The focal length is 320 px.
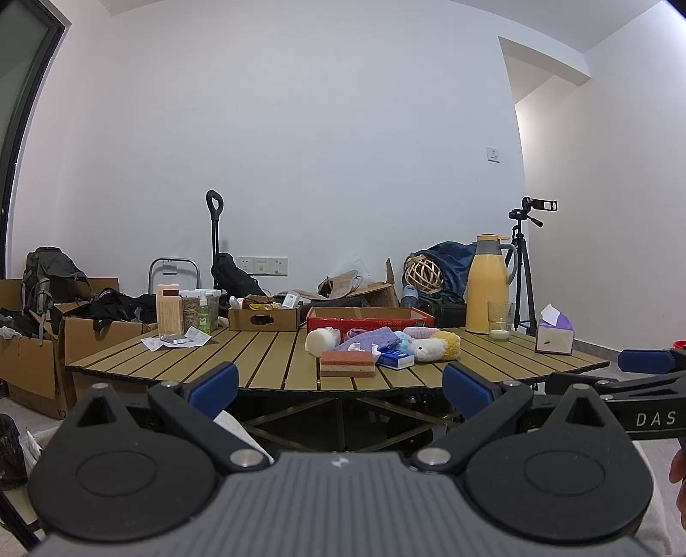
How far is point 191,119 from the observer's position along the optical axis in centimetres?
148.1

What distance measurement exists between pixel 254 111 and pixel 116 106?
3.182 ft

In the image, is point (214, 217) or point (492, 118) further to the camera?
point (492, 118)

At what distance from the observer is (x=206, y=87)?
1.475m

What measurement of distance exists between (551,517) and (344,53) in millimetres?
2072

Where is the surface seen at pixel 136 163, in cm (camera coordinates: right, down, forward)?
(-117.0, -70.2, 145.7)

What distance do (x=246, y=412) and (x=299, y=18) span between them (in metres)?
2.159

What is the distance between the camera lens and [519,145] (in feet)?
5.435

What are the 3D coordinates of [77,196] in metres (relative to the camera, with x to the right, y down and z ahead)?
(-1.622, -0.550, 1.412)

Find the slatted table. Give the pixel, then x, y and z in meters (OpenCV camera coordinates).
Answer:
[266, 356], at (-0.167, 0.156, 0.688)

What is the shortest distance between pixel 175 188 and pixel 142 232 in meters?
0.298

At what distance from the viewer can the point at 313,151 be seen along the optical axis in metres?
1.560

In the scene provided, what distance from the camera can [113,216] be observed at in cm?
145.8

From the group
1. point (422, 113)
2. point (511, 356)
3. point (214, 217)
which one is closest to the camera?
point (511, 356)

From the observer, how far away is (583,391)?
0.248ft

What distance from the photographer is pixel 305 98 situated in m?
1.538

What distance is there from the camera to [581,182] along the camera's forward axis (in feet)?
6.751

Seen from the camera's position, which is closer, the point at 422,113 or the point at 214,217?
the point at 214,217
